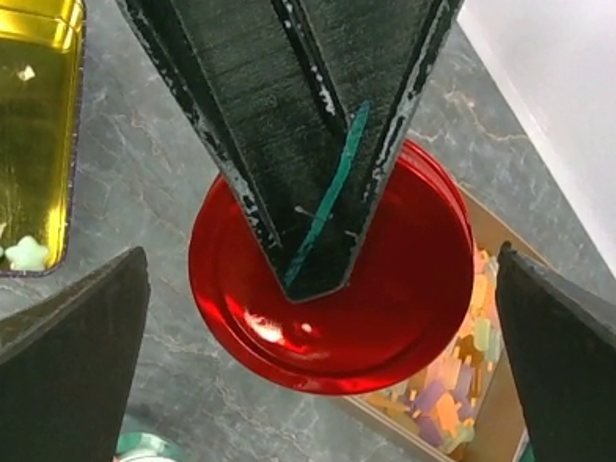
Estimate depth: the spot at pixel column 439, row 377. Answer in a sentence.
From the lens, the spot at pixel column 439, row 377 is about 50.6 centimetres away.
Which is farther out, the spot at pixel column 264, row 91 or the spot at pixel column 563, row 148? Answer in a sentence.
Looking at the spot at pixel column 264, row 91 and the spot at pixel column 563, row 148, the one further back is the spot at pixel column 563, row 148.
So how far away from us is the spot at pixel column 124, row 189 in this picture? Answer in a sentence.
The distance between the lens and the spot at pixel column 124, row 189 is 41.9 centimetres.
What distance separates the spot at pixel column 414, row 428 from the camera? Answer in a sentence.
From where the picture was taken, the spot at pixel column 414, row 428 is about 48.8 centimetres away.
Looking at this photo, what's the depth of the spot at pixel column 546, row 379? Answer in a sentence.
Relative to the camera, the spot at pixel column 546, row 379 sits at a depth of 11.7 centimetres.
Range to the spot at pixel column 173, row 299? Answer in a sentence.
Measured from the camera, the spot at pixel column 173, row 299 is 42.6 centimetres away.
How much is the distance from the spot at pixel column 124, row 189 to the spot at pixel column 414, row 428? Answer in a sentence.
Measured point to point, the spot at pixel column 124, row 189 and the spot at pixel column 414, row 428 are 28.3 centimetres apart.
